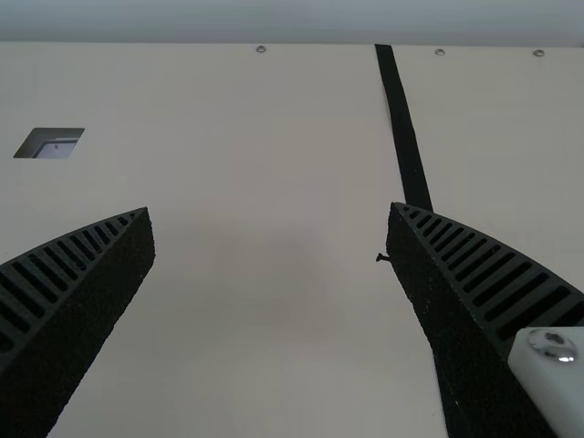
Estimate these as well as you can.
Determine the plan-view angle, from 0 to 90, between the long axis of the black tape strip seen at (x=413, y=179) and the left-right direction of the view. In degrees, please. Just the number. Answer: 88
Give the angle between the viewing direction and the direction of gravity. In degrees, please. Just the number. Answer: 37
